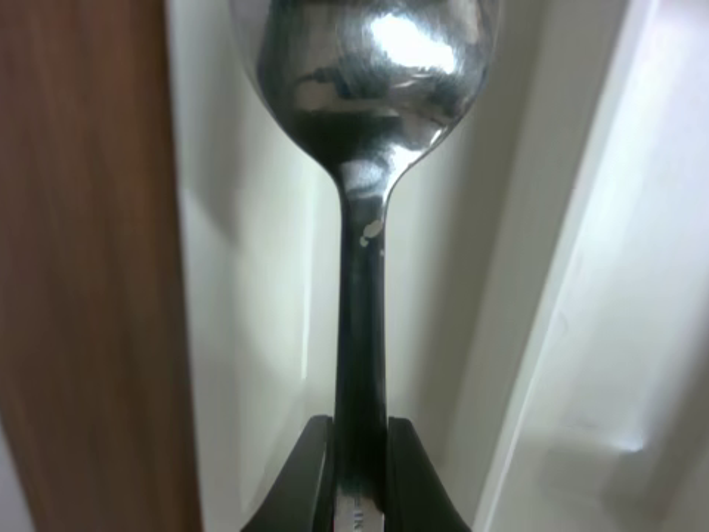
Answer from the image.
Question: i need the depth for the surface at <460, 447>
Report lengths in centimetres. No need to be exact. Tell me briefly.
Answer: The surface at <460, 447> has a depth from the camera of 21 cm.

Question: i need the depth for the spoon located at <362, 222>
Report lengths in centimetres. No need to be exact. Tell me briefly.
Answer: The spoon located at <362, 222> has a depth from the camera of 8 cm.

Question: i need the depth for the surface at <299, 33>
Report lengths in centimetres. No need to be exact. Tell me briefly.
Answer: The surface at <299, 33> has a depth from the camera of 7 cm.

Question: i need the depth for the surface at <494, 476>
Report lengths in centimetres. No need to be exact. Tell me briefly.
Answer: The surface at <494, 476> has a depth from the camera of 18 cm.

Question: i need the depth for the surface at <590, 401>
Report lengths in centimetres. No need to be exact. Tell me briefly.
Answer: The surface at <590, 401> has a depth from the camera of 21 cm.

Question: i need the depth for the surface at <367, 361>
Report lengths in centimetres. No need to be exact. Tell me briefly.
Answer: The surface at <367, 361> has a depth from the camera of 9 cm.

